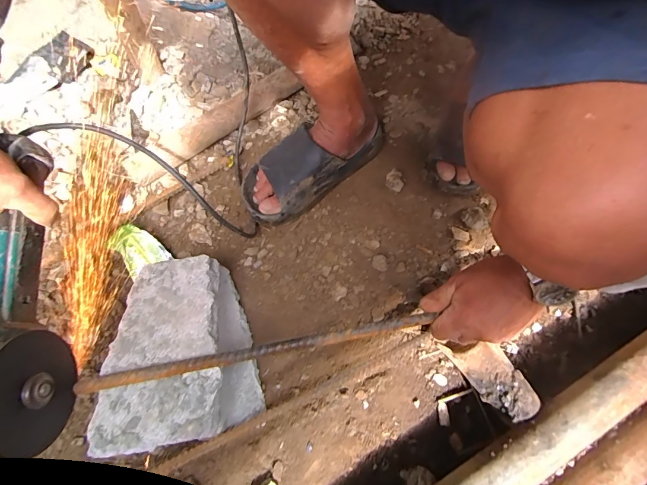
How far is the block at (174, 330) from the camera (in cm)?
40.1
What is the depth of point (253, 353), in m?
0.339
